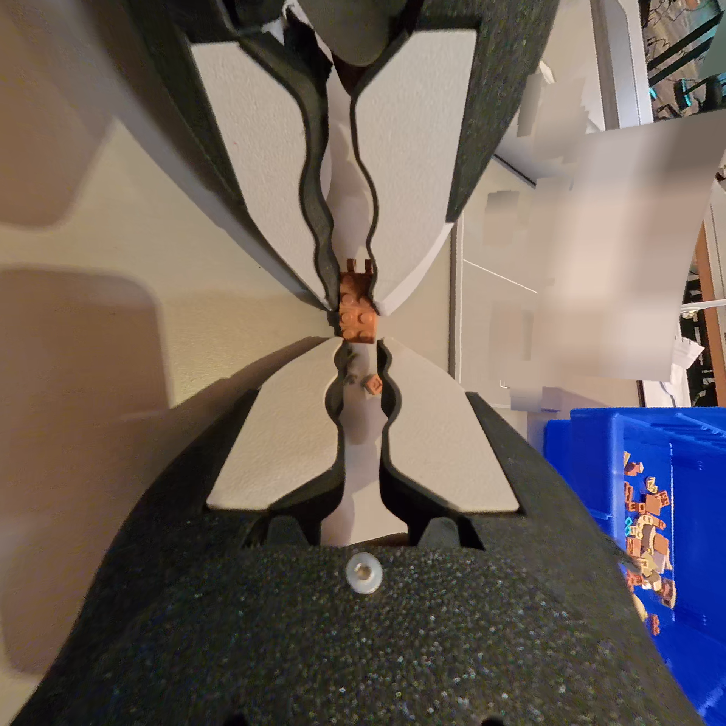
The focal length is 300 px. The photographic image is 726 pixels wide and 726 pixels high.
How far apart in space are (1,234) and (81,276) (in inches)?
0.84

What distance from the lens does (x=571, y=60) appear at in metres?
0.327

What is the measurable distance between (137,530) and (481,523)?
0.220 feet

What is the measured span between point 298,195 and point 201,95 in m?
0.033

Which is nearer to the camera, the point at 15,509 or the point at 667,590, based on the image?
the point at 15,509

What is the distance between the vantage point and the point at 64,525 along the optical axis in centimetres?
9.4

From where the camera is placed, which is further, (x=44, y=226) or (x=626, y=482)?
(x=626, y=482)

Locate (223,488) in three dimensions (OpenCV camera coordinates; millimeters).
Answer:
(-30, 27, 66)

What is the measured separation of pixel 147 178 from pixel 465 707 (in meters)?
0.164

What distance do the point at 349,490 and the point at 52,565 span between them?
0.103m

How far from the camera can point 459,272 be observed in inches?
7.72

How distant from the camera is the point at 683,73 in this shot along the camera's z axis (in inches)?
153.46

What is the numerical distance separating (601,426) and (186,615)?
0.227 meters

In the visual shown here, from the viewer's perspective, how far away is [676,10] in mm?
3692

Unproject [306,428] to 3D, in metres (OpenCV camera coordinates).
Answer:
(-0.015, 0.018, 0.082)

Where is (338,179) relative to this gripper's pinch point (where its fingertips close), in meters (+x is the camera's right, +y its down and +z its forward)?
(-0.012, -0.086, 0.015)

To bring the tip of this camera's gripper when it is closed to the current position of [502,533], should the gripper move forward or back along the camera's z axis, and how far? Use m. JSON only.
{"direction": "back", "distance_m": 0.085}

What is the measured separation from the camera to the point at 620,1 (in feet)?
1.425

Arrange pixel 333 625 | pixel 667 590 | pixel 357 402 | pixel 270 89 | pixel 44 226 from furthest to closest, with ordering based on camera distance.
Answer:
pixel 667 590 > pixel 357 402 > pixel 44 226 > pixel 270 89 > pixel 333 625

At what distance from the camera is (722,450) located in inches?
12.04

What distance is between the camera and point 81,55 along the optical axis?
107 mm

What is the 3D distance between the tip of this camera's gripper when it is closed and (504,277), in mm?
140

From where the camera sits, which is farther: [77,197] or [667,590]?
[667,590]

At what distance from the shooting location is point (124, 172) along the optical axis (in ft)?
0.363

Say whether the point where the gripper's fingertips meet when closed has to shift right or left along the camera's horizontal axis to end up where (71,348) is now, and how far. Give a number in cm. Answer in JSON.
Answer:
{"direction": "left", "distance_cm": 9.4}

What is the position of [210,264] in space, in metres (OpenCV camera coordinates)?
(-0.062, -0.040, 0.123)

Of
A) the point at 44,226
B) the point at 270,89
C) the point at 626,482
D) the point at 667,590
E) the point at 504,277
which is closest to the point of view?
the point at 270,89
